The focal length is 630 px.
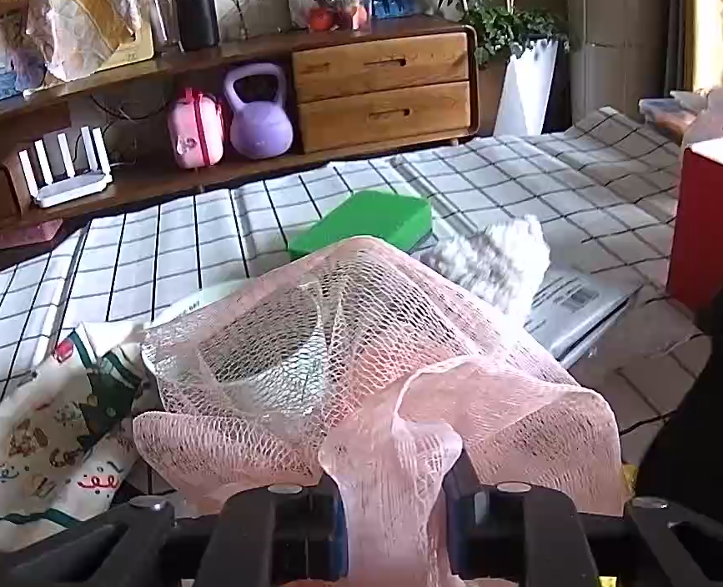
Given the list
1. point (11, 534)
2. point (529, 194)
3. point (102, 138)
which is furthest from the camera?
point (102, 138)

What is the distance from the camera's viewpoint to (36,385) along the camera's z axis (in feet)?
1.06

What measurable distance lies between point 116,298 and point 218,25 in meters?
1.45

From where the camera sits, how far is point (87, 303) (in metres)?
0.45

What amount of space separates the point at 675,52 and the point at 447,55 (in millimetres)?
660

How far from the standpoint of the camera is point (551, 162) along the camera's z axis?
0.60 meters

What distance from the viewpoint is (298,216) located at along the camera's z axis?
545mm

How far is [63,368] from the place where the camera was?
1.099 ft

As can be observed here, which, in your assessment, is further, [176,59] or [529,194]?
[176,59]

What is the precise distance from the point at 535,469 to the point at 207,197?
20.46 inches

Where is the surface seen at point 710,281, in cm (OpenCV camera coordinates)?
(21.3, -0.8, 34.0)

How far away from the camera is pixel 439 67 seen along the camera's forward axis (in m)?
1.60

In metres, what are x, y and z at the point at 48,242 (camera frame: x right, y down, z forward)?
(-0.960, -0.159, 1.743)

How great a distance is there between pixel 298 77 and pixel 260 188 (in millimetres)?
1033

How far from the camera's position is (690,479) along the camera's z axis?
195 mm

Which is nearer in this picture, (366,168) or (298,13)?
(366,168)

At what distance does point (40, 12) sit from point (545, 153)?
4.915 ft

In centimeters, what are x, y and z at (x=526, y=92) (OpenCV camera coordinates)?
(47.4, -58.5, 170.7)

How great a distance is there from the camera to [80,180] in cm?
163.4

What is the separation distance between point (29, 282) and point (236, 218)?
0.20 meters

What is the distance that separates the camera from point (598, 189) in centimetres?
52.6

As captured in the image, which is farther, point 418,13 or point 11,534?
point 418,13

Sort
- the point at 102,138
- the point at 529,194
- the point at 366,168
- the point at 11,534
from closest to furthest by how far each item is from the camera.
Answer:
the point at 11,534
the point at 529,194
the point at 366,168
the point at 102,138
